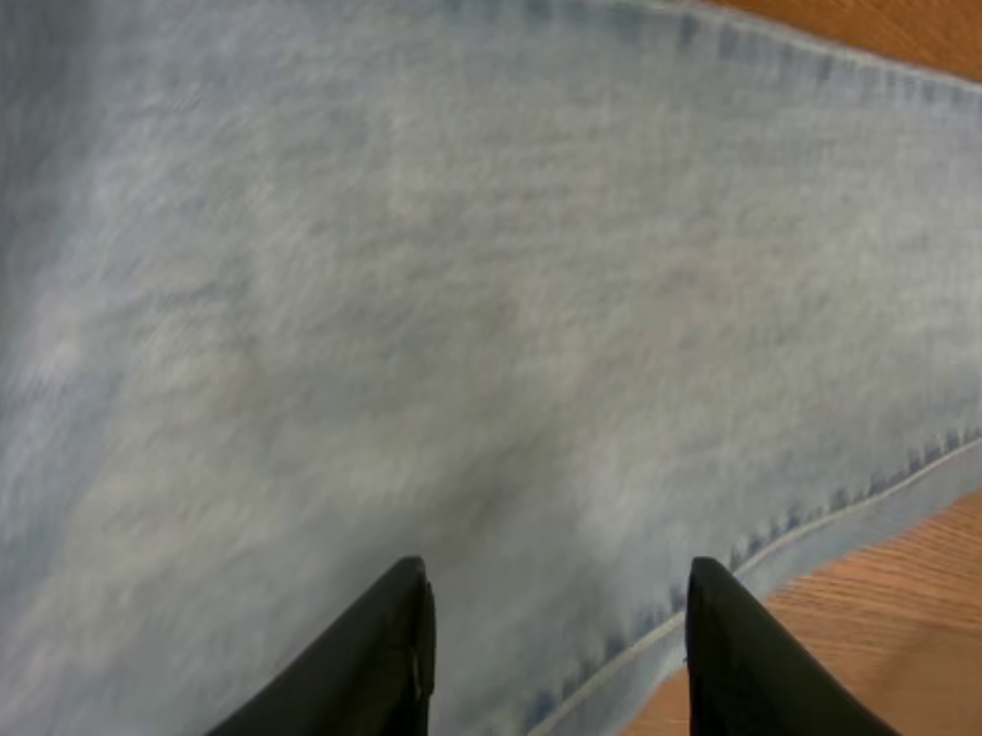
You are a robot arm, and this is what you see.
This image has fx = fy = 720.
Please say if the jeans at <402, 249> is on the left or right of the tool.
left
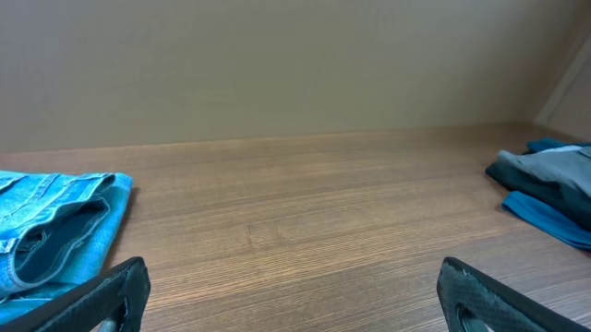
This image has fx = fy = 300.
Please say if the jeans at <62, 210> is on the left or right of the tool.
left
